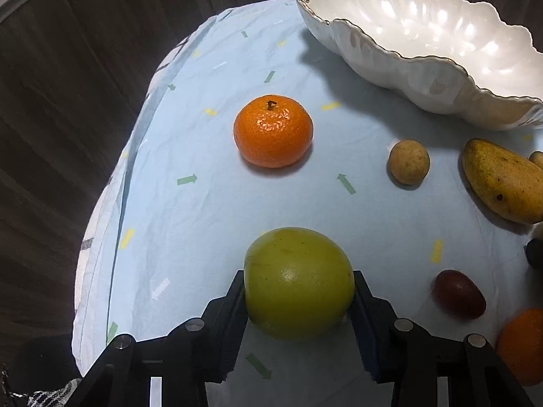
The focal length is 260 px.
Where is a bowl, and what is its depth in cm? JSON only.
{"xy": [415, 40], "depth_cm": 22.0}
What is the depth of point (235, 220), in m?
0.141
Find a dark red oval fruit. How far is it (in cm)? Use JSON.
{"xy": [457, 294], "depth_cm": 10.3}
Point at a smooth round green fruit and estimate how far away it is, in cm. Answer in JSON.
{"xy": [298, 275], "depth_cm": 8.4}
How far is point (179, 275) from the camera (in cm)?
12.8
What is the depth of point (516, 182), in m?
0.109
